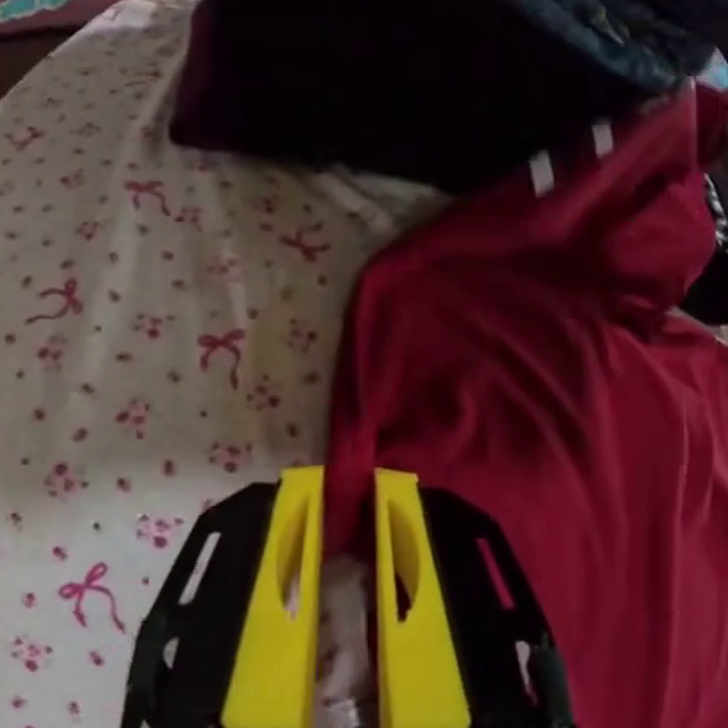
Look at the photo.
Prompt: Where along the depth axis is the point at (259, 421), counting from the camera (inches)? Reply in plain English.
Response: The camera is 6.8 inches from the point at (259, 421).

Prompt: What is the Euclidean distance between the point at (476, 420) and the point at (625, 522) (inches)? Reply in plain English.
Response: Best guess: 4.6 inches.

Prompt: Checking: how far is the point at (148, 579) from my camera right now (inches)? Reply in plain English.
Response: Roughly 5.2 inches.

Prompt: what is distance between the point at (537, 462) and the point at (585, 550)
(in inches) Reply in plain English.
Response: They're about 2.2 inches apart.

